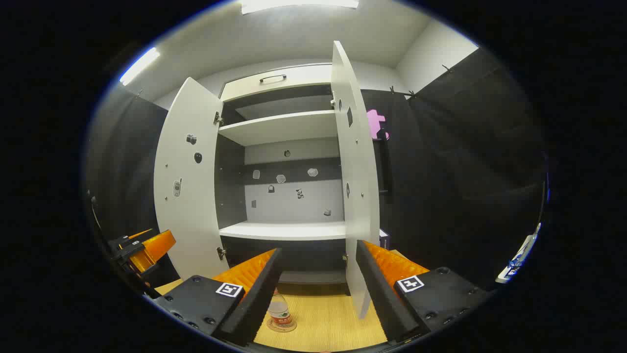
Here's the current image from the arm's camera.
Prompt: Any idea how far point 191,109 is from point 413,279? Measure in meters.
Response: 0.662 meters or so.

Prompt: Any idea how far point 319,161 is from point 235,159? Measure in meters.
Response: 0.425 meters or so.

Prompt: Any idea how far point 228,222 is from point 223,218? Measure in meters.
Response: 0.041 meters or so.

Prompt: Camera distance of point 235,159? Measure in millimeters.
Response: Point 235,159 sits about 711 millimeters away.

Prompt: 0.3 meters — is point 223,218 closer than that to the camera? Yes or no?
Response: No.

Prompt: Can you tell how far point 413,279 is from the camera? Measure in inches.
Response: Roughly 2.4 inches.

